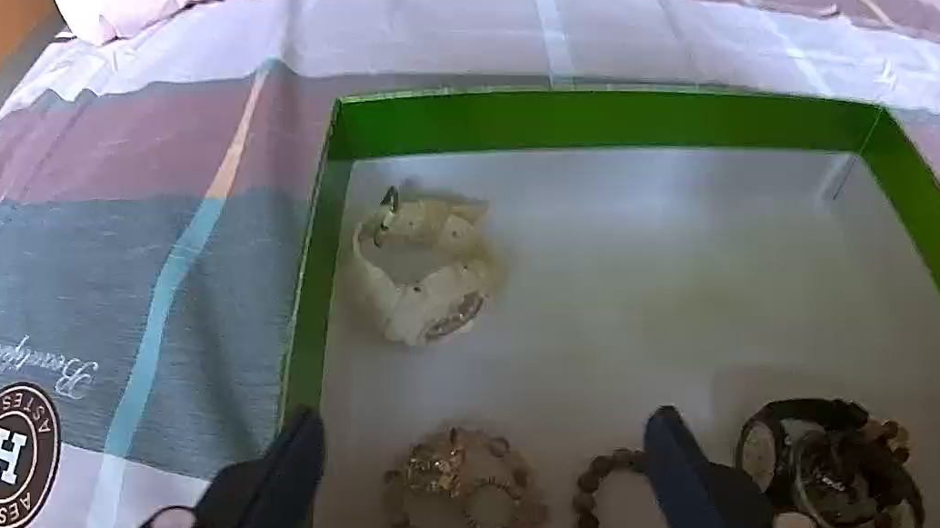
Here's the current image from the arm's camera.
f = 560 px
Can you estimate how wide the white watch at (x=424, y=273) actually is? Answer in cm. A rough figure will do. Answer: 6cm
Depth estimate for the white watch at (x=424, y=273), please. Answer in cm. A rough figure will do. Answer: 21cm
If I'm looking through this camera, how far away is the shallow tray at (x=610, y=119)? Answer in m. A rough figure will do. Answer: 0.24m
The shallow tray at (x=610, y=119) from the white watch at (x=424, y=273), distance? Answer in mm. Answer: 108mm
